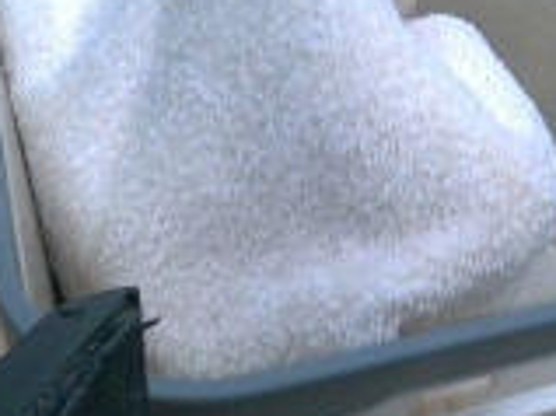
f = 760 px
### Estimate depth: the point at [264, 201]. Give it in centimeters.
16.4 centimeters

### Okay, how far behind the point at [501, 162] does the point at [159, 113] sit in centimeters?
3.2 centimeters

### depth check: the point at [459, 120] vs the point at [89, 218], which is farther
the point at [89, 218]

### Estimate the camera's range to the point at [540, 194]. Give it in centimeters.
14.5 centimeters

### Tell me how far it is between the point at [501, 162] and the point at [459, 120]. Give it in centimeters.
1.2 centimeters

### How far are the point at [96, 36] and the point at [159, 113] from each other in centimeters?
3.9 centimeters

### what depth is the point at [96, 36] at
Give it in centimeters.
20.4 centimeters

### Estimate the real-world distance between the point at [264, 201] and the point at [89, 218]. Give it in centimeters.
4.6 centimeters

